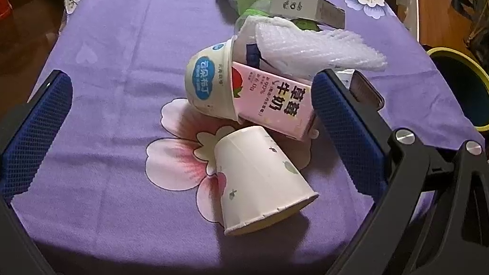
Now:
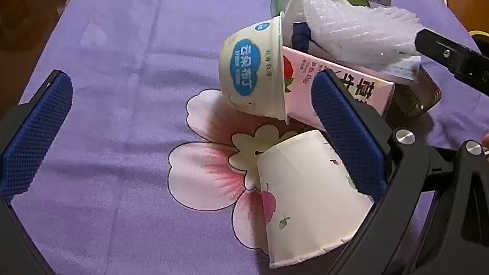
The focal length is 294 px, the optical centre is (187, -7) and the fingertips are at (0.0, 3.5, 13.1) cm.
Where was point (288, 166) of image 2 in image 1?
[236, 152]
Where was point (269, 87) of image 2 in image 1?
[221, 93]
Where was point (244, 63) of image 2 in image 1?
[203, 74]
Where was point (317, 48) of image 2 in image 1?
[265, 63]
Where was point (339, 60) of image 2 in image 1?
[284, 73]
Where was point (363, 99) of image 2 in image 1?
[296, 101]
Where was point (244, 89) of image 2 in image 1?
[203, 95]
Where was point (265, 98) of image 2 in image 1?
[220, 102]
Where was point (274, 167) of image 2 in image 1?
[226, 153]
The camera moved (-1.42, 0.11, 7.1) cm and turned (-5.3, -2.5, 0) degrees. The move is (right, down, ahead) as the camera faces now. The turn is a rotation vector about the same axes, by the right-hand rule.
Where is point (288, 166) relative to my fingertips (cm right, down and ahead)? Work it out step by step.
Same point in image 1: (236, 152)
Lens distortion: too large to triangulate
Depth by eye ~ 15.5 cm
Right of the camera ~ 6.5 cm
Down from the camera ~ 11.0 cm
Offset = (right, down, depth) - fingertips = (6.5, 11.0, 15.5) - (0.0, 3.5, 13.1) = (6.5, 7.5, 2.4) cm
Would closing now pinch that exact spot? no
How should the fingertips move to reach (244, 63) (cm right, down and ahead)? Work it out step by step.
Same point in image 1: (203, 74)
Lens distortion: small
Corrected for the turn = (203, 74) rotated by (5.3, 2.5, 0) degrees = (215, 46)
Disparity in x = 215 - 244 = -29 px
Pixels from centre = 215 - 187 = 28 px
Depth = (focal length * move right - pixels from centre * move ahead) / disparity = (294 * (-1.42) - 28 * 7.1) / (-29) = (-417.48 - 198.8) / (-29) = -616.28 / (-29) = 21.3 cm
Right of the camera ~ 4.3 cm
Down from the camera ~ 5.2 cm
Offset = (right, down, depth) - fingertips = (4.3, 5.2, 21.3) - (0.0, 3.5, 13.1) = (4.3, 1.7, 8.2) cm
Would closing now pinch that exact spot? no
